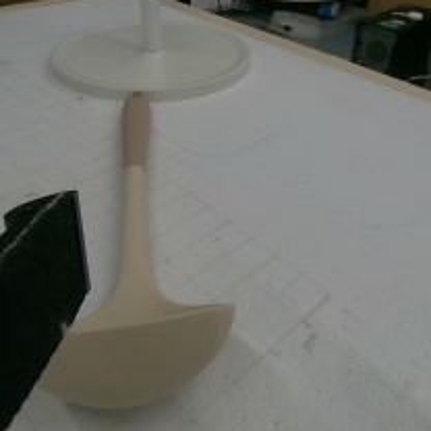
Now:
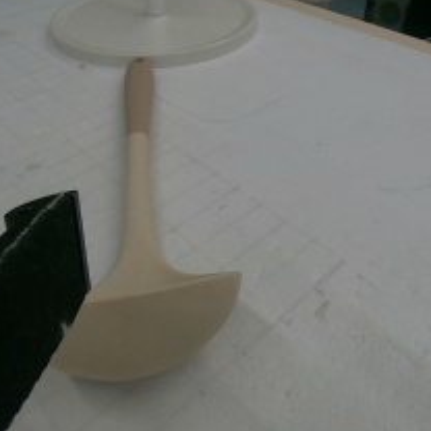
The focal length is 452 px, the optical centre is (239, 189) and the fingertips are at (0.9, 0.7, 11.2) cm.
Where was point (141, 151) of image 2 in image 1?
[138, 183]
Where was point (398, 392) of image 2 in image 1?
[382, 424]
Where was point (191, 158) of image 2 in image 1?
[186, 191]
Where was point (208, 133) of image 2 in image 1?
[202, 167]
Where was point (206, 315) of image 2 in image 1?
[199, 346]
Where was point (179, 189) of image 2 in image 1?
[173, 221]
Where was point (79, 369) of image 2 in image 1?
[74, 396]
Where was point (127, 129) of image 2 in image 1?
[124, 161]
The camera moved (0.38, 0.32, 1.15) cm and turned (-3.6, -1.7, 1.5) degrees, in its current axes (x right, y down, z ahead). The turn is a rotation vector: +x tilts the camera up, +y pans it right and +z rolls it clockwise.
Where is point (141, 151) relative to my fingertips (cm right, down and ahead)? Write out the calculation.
Same point in image 1: (138, 183)
Lens distortion: small
Without the rotation = (138, 183) rotated by (3.6, 1.7, -1.5) degrees = (151, 157)
Parallax in x = 151 - 141 = 10 px
Pixels from centre = 151 - 239 = -88 px
Depth = (focal length × move right - pixels from centre × move ahead) / parallax = (452 × 0.38 - (-88) × 1.15) / 10 = (171.76 - (-101.2)) / 10 = 272.96 / 10 = 27.3 cm
Right of the camera = (x - centre x) × depth / focal length = (141 - 239) × 27.3 / 452 = -5.9 cm
Down from the camera = (y - centre y) × depth / focal length = (151 - 189) × 27.3 / 452 = -2.3 cm
From the fingertips = (right, down, depth) - fingertips = (-5.9, -2.3, 27.3) - (0.9, 0.7, 11.2) = (-6.8, -3.0, 16.1) cm
Between the fingers? no
